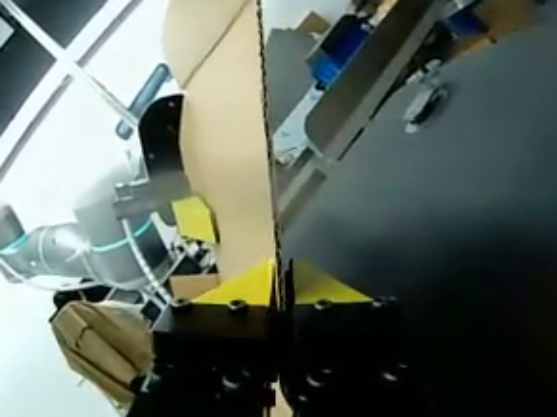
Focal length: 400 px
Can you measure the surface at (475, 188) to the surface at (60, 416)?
The straight-line distance between the surface at (475, 188) and the surface at (60, 416) is 4.3 meters.

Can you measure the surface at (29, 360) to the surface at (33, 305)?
The straight-line distance between the surface at (29, 360) and the surface at (33, 305) is 0.6 meters.

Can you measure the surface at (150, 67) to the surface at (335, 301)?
The straight-line distance between the surface at (150, 67) and the surface at (335, 301) is 3.5 meters.

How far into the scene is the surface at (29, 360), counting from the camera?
From the viewpoint of this photo, the surface at (29, 360) is 3.1 meters away.

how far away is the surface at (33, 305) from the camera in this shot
Along the camera's viewing axis, the surface at (33, 305) is 3.1 meters out.

